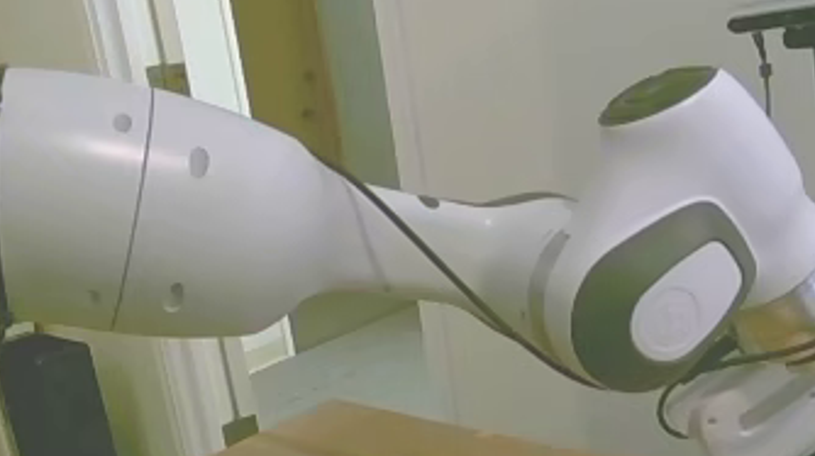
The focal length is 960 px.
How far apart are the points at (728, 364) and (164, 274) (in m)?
0.348
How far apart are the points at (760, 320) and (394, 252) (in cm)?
21.2
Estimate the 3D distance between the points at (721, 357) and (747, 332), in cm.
3.3
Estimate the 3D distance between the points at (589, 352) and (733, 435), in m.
0.154
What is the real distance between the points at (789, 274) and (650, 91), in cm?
12.7
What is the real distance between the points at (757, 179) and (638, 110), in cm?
7.3
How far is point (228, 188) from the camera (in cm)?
39.7
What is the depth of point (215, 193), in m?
0.394
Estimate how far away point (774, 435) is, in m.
0.596
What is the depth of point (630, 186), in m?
0.493
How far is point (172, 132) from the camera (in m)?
0.394
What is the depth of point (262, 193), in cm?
40.6
